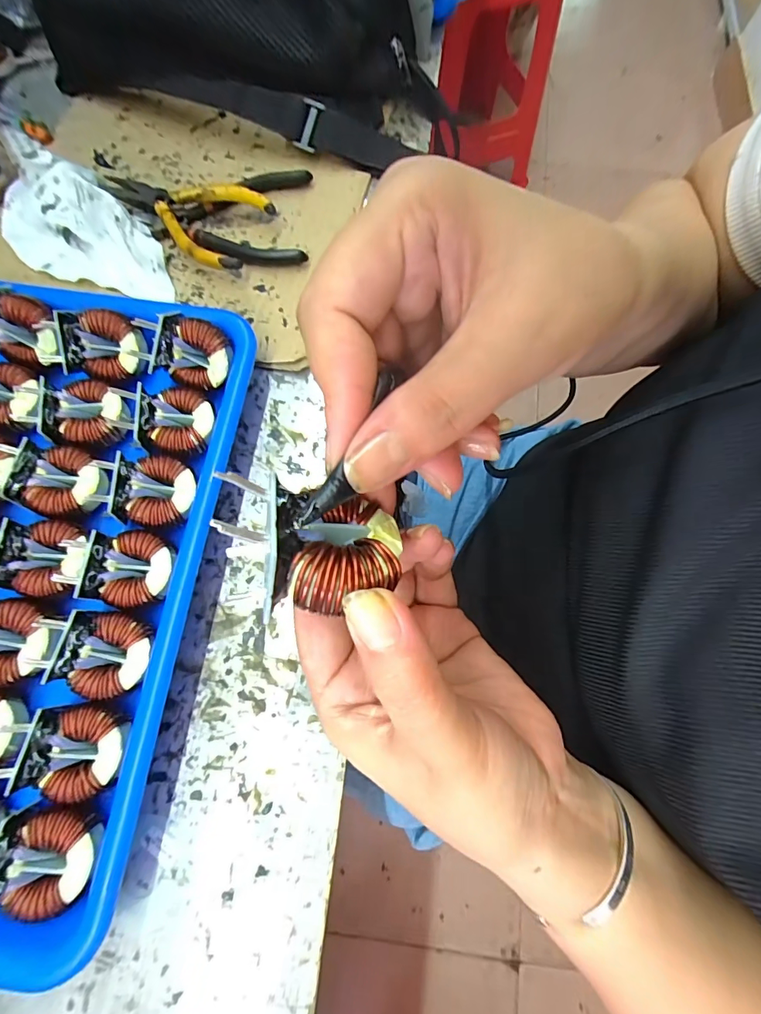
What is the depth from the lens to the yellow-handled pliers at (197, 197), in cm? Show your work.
Edges: (101, 176), (236, 268)
True size parallel to the image plane ≈ 11.7 cm
Apparent size = √((236 − 101)² + (268 − 176)²) = 163 px
Focal length ≈ 430 px
Distance = focal length × true size / apparent size = 430 × 11.7 / 163 = 30.9 cm
